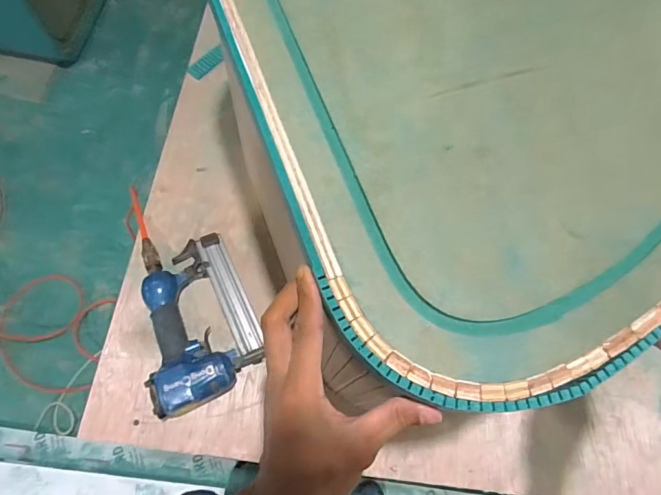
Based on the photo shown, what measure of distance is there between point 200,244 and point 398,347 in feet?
1.502

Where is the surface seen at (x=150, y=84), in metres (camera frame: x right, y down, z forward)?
(-0.679, -0.613, 1.678)

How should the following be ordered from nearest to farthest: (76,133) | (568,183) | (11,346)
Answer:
1. (568,183)
2. (11,346)
3. (76,133)

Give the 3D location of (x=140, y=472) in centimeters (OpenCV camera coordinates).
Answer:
(-55.1, 65.3, 129.3)

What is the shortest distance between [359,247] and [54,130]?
1.771 meters

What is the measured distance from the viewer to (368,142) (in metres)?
0.354

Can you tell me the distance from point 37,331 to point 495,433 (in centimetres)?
139.0

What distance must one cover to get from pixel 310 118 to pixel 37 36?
1.631 m

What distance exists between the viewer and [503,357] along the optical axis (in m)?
0.296

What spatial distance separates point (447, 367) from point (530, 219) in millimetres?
130

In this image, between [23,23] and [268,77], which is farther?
[23,23]

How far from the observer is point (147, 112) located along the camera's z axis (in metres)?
1.641

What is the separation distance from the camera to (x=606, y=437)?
0.634 meters

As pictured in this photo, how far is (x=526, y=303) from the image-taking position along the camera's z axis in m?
0.310

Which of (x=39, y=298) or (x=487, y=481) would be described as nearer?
(x=487, y=481)

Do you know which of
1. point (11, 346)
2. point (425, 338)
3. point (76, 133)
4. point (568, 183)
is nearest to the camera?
point (425, 338)

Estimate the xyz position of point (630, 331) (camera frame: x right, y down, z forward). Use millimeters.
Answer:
(208, 59, 309)

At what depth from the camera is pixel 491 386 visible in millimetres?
290

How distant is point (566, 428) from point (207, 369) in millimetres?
507

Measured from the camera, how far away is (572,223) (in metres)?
0.332

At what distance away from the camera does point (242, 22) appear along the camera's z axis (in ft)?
1.261

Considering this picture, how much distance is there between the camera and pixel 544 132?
1.173 ft

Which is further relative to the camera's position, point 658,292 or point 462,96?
point 462,96
